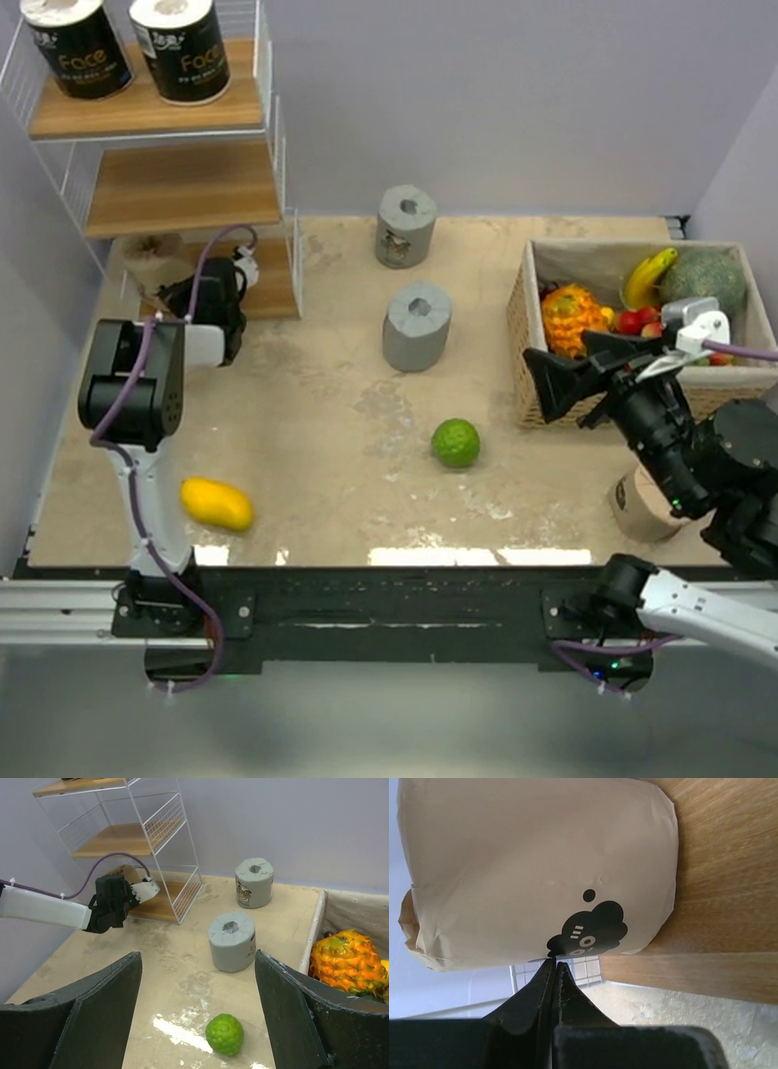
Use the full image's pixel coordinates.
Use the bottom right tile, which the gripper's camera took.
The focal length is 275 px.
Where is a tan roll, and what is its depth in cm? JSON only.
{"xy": [532, 861], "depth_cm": 10.4}
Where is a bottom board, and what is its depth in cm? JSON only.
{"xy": [736, 854], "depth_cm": 10.7}
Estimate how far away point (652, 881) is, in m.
0.12
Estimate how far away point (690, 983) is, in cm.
13.9
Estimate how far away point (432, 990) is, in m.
0.29
